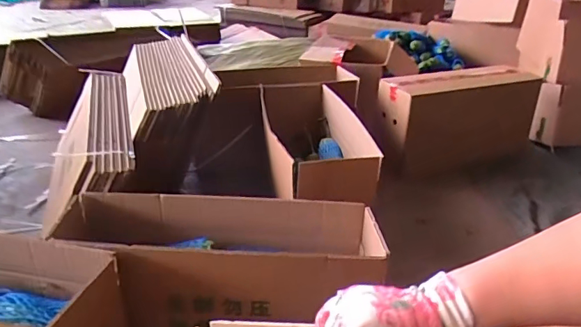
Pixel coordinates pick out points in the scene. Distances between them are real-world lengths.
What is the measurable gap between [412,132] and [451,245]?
1.119 feet

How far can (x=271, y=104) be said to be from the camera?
1215mm

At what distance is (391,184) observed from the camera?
1263 mm

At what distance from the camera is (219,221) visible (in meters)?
0.865

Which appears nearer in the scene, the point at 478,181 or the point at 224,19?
the point at 478,181

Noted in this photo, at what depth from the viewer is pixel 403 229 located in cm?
112.5

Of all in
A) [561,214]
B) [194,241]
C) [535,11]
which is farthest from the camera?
[535,11]

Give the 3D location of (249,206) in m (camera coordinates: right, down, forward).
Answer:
(-0.077, 0.081, 0.854)

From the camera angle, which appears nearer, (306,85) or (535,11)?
(306,85)

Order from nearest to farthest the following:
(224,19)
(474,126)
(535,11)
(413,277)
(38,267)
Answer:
(38,267), (413,277), (474,126), (535,11), (224,19)

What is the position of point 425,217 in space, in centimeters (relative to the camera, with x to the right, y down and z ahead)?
(33.8, 13.5, 115.0)

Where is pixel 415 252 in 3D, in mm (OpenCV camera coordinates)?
(297, 211, 1093)

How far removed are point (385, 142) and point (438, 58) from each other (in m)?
0.839

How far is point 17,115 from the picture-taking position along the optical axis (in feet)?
5.096

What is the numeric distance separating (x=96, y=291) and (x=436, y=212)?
2.673 feet

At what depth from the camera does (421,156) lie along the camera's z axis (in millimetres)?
1345

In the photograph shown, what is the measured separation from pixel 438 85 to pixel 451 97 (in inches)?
1.88

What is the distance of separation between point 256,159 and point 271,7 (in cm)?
150.8

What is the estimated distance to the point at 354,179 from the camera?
900 mm

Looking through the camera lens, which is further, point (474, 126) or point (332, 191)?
point (474, 126)

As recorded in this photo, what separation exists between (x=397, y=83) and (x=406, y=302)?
992 millimetres

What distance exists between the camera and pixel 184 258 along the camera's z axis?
70.5 centimetres

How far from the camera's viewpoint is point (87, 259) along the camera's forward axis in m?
0.705
